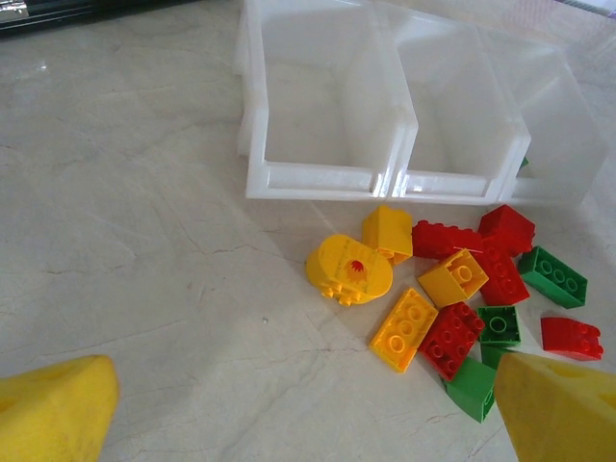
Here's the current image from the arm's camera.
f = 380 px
After a 90-degree clockwise rotation of the image, is the green cube at pixel (x=542, y=269) positioned below or above the yellow brick at pixel (x=397, y=342)?
below
If the picture were reflected across its vertical centre line, is the green cube at pixel (x=542, y=269) then to the right or left of the yellow brick at pixel (x=397, y=342)?
left
Suppose you tipped the photo onto its side so its top edge faced right. Which of the green cube at pixel (x=542, y=269) or the yellow brick at pixel (x=397, y=342) would sit nearer the left edge?
the yellow brick
With y pointing up, when moving the mouse from the yellow brick at pixel (x=397, y=342) to the green cube at pixel (x=542, y=269), is the vertical offset positive or negative?
positive
